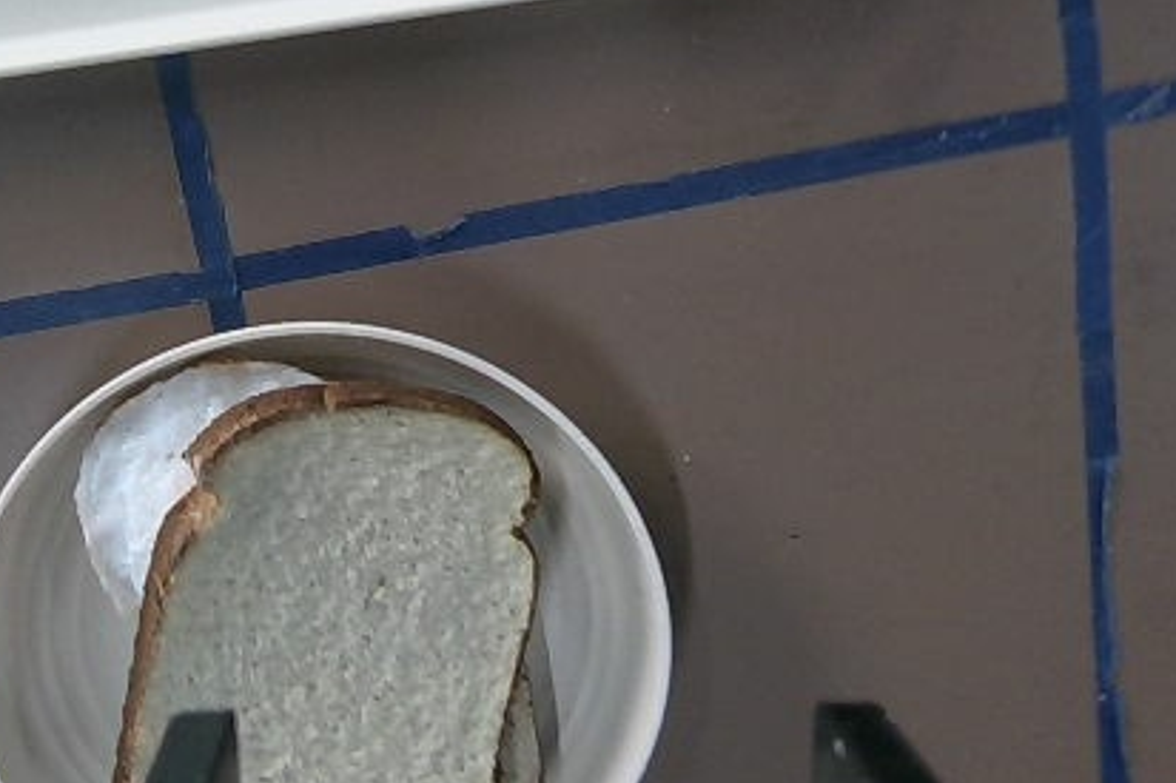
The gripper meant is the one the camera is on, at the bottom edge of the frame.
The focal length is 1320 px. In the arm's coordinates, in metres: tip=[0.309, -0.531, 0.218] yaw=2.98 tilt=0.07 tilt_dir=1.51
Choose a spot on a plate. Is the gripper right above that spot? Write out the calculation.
Plate: at (41, 639)
Spot straight below the gripper: (467, 398)
Gap right in the image ~ -0.124 m
Gap up in the image ~ -0.078 m
Image right, in the arm's axes = (cos(yaw), sin(yaw)) = (cos(2.98), sin(2.98)) = (-0.987, 0.161)
Image up, in the arm's axes = (-sin(yaw), cos(yaw)) = (-0.161, -0.987)
Move = gap right * image right + gap up * image up = -0.124 * (-0.987, 0.161) + (-0.078) * (-0.161, -0.987) = (0.135, 0.057) m
Target = tip + move = (0.309, -0.531) + (0.135, 0.057) = (0.444, -0.474) m
Length of the move = sqrt(0.135**2 + 0.057**2) = 0.147 m
Lined up (within 0.02 m)? 0.147 >= 0.02, so no
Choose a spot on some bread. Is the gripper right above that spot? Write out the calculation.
Bread: at (345, 573)
Spot straight below the gripper: (467, 398)
Gap right in the image ~ -0.033 m
Gap up in the image ~ -0.047 m
Image right, in the arm's axes = (cos(yaw), sin(yaw)) = (cos(2.98), sin(2.98)) = (-0.987, 0.161)
Image up, in the arm's axes = (-sin(yaw), cos(yaw)) = (-0.161, -0.987)
Move = gap right * image right + gap up * image up = -0.033 * (-0.987, 0.161) + (-0.047) * (-0.161, -0.987) = (0.040, 0.041) m
Target = tip + move = (0.309, -0.531) + (0.040, 0.041) = (0.349, -0.490) m
Length of the move = sqrt(0.040**2 + 0.041**2) = 0.057 m
Lined up (within 0.02 m)? 0.057 >= 0.02, so no
